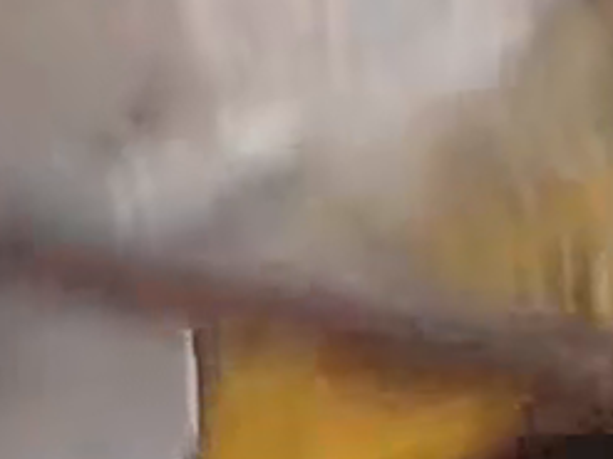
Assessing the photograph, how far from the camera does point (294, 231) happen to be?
42.2 centimetres

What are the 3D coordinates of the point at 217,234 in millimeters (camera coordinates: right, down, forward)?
(-20, 1, 422)

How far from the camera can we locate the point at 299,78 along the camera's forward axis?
1.426ft

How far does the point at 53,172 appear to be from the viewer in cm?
42.5

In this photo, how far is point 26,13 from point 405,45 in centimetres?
8.7

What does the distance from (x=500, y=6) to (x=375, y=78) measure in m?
0.033

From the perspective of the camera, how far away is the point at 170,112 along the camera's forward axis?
43.1 centimetres

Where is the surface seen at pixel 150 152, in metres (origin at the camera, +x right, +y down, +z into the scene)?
(-0.035, -0.017, 0.429)

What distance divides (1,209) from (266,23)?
7.4cm

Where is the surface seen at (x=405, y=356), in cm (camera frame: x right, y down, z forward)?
(2.1, 2.7, 40.9)

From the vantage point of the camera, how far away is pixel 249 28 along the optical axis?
43.8 cm

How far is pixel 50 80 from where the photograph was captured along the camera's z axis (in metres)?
0.433

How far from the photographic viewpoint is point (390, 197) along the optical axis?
0.424 m

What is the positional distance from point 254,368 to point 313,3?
88 millimetres

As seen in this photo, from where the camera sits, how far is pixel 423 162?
42.6 cm

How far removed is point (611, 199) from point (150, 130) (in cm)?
10.4

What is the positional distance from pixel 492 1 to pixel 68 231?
4.30 inches

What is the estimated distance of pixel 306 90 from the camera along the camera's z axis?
434 millimetres
